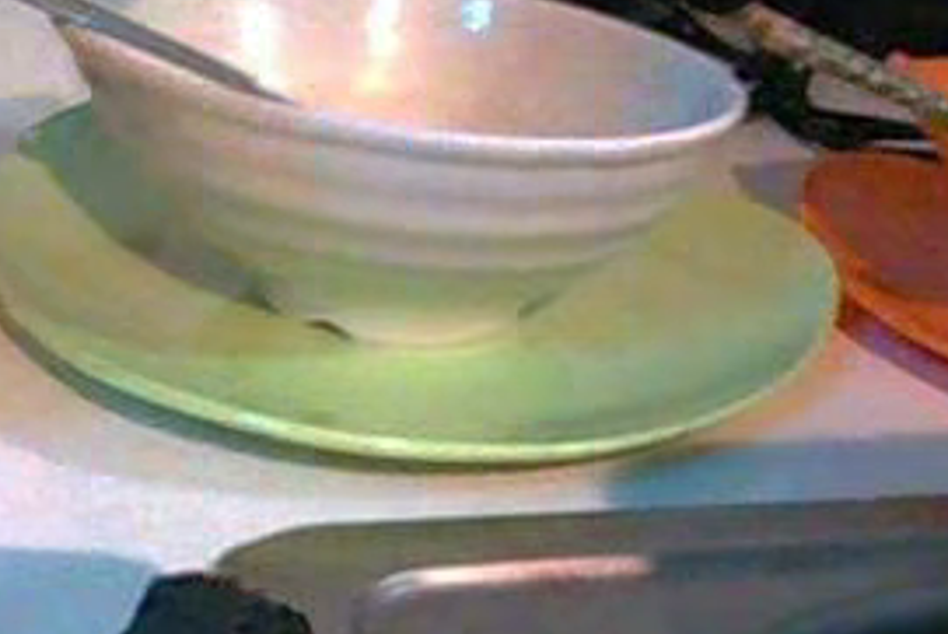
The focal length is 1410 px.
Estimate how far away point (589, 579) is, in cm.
27.2
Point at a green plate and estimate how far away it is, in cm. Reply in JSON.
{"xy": [687, 331], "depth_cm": 35.9}
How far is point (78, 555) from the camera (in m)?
0.257
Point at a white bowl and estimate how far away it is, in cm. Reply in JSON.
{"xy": [585, 110], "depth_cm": 38.9}
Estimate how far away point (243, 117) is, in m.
0.277
